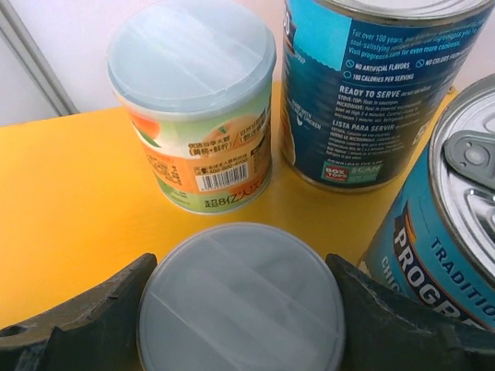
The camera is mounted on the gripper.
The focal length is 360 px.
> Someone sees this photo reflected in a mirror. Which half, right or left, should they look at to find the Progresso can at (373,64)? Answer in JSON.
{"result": "left"}
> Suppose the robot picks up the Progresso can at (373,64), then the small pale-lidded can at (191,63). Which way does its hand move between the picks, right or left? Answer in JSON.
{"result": "left"}
